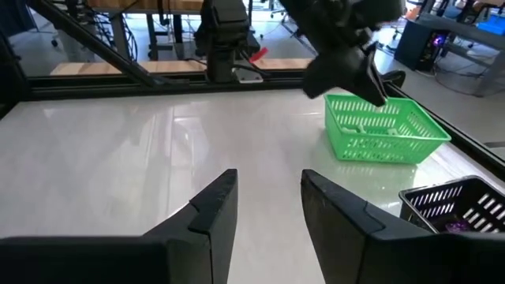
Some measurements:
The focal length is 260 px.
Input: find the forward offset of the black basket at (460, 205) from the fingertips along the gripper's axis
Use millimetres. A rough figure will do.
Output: approx. 151 mm
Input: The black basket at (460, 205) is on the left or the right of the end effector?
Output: right
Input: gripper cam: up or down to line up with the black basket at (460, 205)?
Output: down
